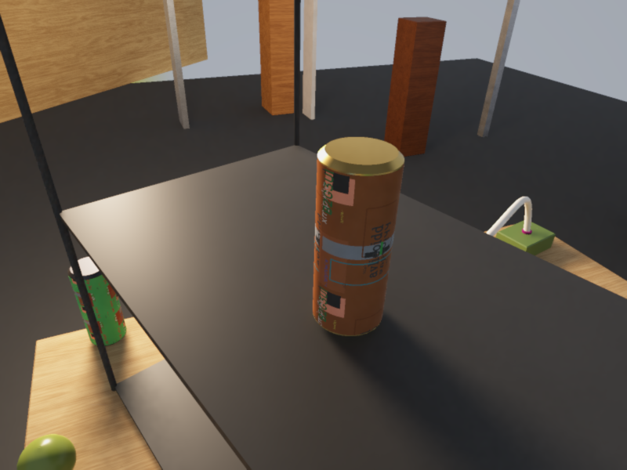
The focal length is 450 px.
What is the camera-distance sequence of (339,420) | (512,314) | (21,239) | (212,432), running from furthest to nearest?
(21,239), (212,432), (512,314), (339,420)

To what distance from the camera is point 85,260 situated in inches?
25.06

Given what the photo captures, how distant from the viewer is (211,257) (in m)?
0.41

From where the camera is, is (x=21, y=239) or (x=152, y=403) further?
(x=21, y=239)

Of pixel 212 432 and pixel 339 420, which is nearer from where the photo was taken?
pixel 339 420

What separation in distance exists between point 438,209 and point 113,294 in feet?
6.65

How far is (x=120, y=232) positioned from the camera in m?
0.44

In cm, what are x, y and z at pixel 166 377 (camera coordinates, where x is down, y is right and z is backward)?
(19.8, -20.4, -62.3)

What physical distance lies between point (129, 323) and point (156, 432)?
8.74 inches

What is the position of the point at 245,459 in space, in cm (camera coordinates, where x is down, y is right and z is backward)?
(12.3, -3.7, -24.6)

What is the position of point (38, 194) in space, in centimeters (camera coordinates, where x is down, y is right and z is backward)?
(-22.0, -149.7, -245.1)

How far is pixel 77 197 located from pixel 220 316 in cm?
242.7

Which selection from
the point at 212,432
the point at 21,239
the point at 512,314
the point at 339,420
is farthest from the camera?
the point at 21,239

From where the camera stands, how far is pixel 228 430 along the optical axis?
0.26 meters

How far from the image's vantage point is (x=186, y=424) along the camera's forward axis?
22.19 inches

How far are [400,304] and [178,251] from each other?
20.5 centimetres

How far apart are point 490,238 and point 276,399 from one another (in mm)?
275

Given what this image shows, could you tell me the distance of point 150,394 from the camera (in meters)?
0.60

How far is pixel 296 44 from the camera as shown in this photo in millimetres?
568

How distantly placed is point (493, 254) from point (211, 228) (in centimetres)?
27.2

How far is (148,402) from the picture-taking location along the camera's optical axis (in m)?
0.59

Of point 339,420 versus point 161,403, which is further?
point 161,403

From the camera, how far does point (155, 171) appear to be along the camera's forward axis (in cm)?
273.4
